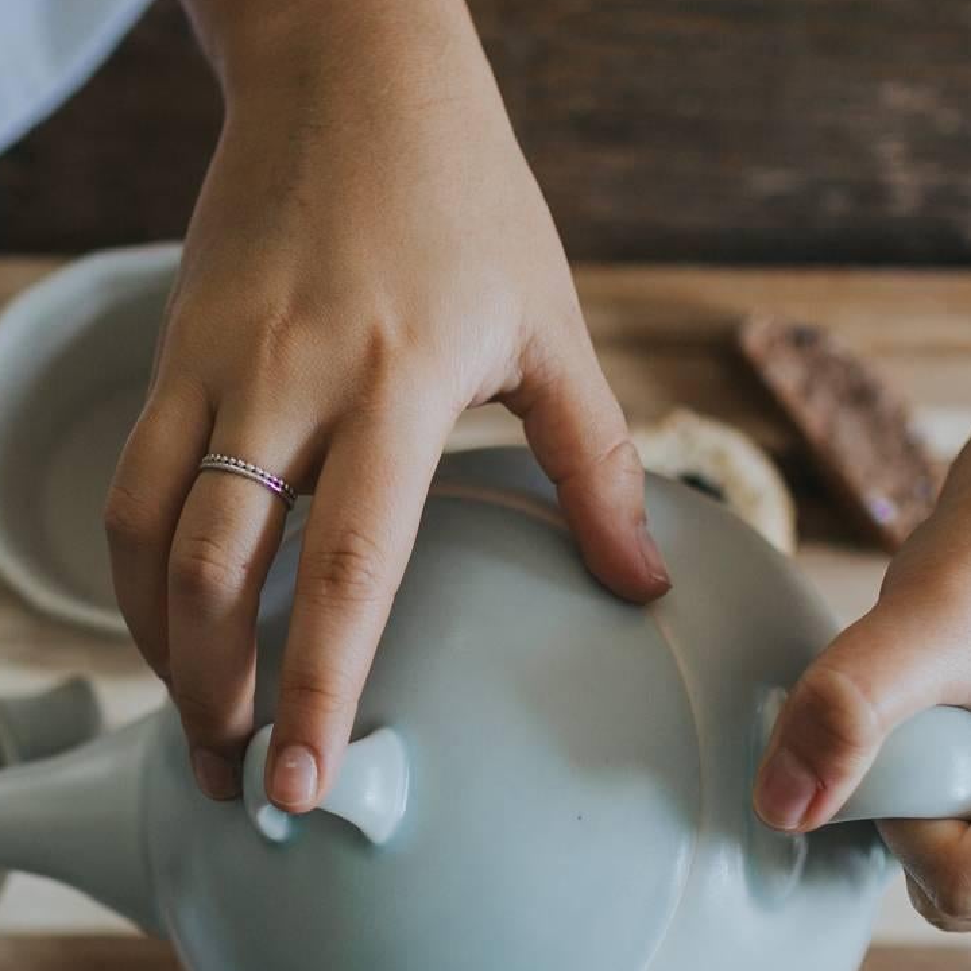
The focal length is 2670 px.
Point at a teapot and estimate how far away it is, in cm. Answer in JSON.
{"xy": [506, 839], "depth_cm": 50.1}
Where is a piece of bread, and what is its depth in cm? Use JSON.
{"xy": [848, 425], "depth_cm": 70.9}
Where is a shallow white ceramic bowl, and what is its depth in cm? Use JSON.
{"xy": [57, 425], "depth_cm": 70.8}
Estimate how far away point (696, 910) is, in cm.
50.9
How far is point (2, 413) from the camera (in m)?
0.686
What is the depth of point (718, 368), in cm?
72.9
